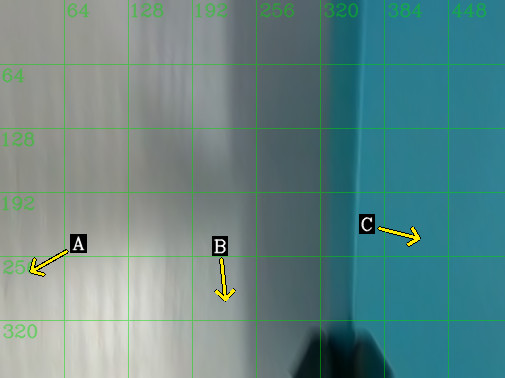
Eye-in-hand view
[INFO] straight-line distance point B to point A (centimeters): 5.1
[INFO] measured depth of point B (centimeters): 19.4
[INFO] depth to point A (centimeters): 17.6
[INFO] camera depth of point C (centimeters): 16.2
